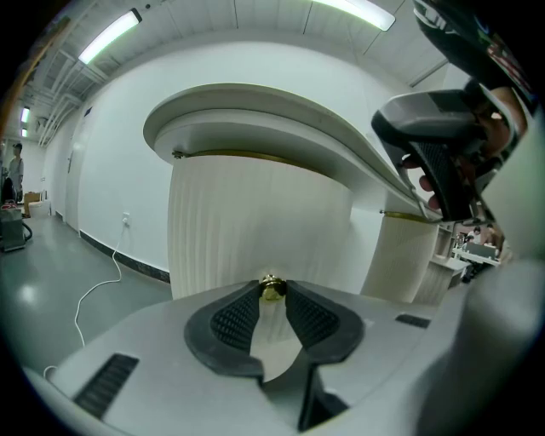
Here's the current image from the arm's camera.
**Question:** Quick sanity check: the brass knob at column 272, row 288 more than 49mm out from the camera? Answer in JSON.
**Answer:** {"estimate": true}

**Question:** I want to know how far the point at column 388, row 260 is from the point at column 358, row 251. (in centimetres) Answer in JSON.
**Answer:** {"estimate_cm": 35.4}

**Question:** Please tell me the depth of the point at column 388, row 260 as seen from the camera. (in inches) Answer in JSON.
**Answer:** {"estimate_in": 17.1}

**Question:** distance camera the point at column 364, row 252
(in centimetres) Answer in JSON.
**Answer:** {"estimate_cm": 78.0}

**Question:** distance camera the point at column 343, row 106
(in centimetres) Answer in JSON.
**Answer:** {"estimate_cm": 69.5}

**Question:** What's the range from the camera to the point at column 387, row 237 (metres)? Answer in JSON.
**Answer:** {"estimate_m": 0.461}

